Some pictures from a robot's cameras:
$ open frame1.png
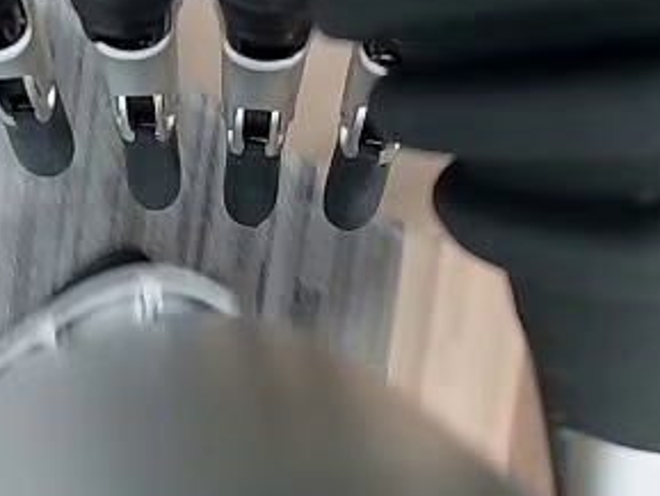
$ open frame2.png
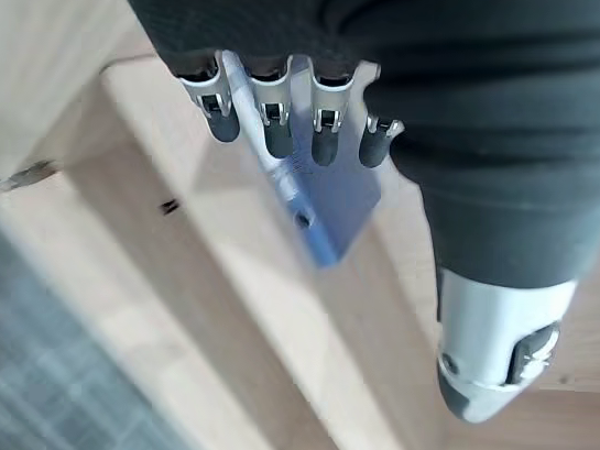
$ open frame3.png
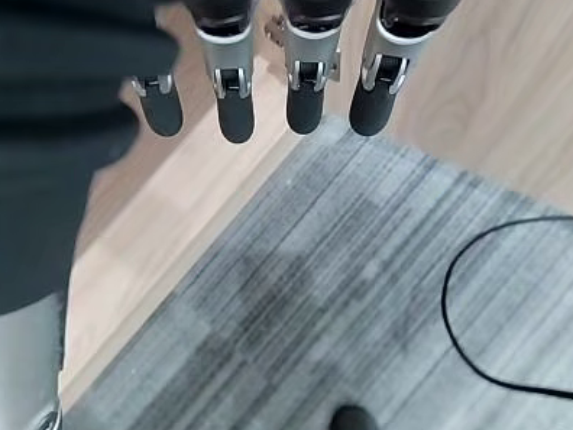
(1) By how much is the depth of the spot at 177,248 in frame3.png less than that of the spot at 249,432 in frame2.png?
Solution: 142 mm
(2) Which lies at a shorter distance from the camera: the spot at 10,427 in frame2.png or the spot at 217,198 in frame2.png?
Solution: the spot at 217,198 in frame2.png
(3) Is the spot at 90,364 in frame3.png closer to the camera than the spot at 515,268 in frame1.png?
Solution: no
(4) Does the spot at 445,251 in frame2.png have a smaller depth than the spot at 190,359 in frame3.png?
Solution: yes
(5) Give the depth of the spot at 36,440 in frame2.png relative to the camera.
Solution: 535 mm
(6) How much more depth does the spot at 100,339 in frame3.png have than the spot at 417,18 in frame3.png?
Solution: 473 mm
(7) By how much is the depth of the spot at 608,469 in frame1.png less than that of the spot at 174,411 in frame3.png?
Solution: 528 mm
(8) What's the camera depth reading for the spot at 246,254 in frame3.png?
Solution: 671 mm
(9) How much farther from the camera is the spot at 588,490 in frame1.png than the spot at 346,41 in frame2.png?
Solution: 35 mm
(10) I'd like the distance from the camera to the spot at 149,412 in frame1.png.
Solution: 145 mm
